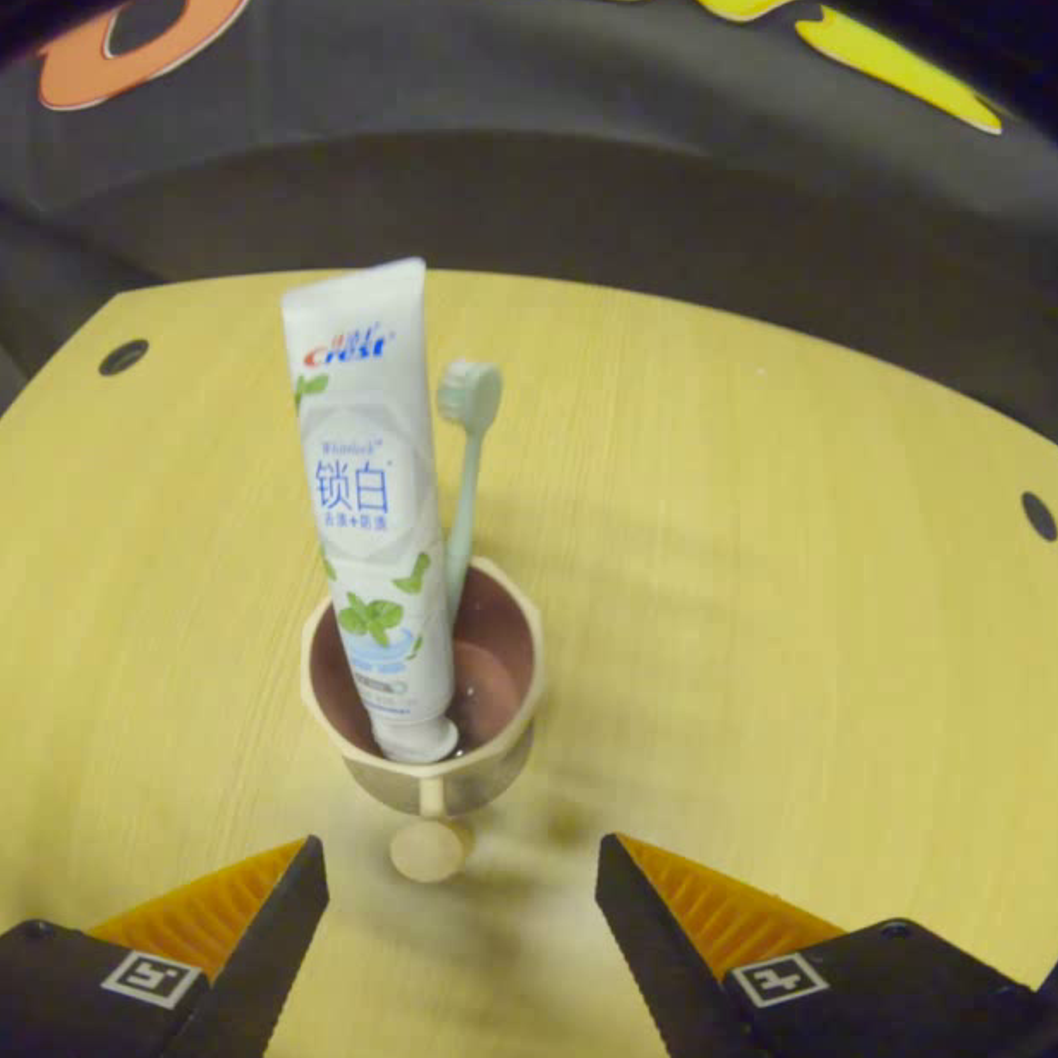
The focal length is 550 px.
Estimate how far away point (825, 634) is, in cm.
25.0
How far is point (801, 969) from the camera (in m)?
0.060
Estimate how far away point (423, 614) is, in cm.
14.6
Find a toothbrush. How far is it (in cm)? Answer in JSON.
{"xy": [469, 395], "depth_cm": 13.4}
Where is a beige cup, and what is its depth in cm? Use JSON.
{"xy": [507, 624], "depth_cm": 17.6}
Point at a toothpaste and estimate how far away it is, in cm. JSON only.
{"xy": [354, 335], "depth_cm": 11.2}
